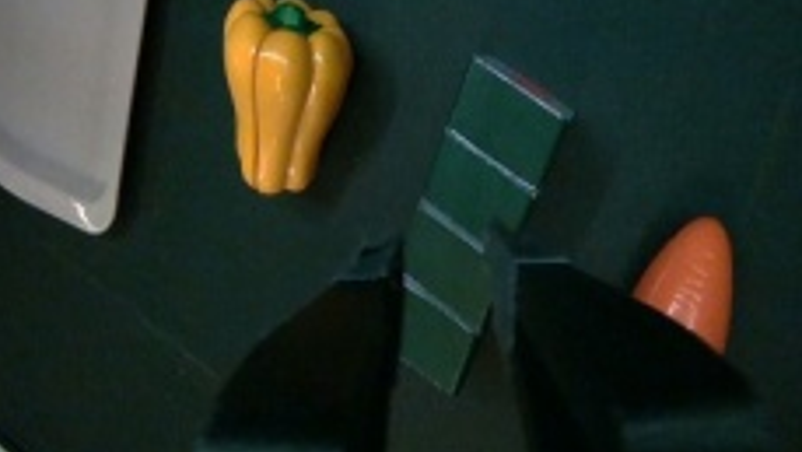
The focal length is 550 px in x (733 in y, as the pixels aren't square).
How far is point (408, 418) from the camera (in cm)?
25.7
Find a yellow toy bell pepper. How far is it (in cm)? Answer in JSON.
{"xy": [288, 64], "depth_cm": 20.2}
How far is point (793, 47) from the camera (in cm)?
19.1
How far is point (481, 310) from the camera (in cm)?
19.6
